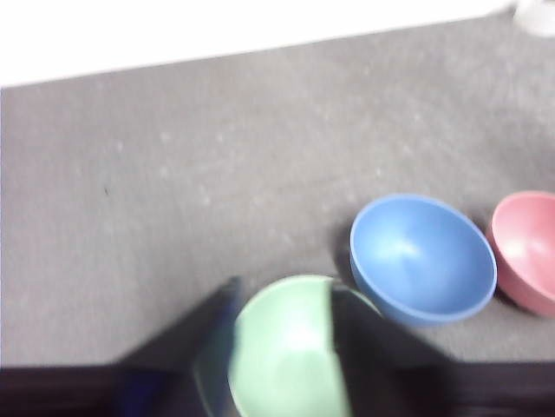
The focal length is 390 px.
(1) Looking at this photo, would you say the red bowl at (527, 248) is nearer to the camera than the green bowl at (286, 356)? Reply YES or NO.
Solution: NO
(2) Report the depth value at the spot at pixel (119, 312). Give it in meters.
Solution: I'd estimate 0.431 m.
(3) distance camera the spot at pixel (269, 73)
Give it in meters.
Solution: It's about 0.752 m away.
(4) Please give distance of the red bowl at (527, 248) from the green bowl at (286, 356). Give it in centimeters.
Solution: The distance is about 35.2 cm.
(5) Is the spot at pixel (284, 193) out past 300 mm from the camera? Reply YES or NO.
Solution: YES
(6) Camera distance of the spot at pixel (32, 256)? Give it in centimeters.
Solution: Around 46.8 cm.
